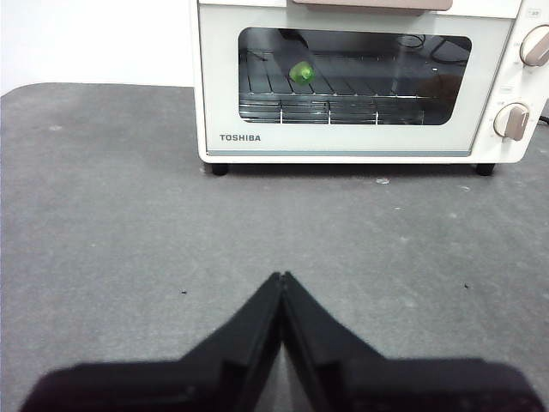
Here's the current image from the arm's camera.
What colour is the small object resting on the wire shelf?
Bright green
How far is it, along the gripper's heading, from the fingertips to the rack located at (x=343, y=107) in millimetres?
approx. 292 mm
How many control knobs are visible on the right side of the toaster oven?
Two knobs
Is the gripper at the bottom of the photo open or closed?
The gripper appears closed, with its fingers meeting at the tips.
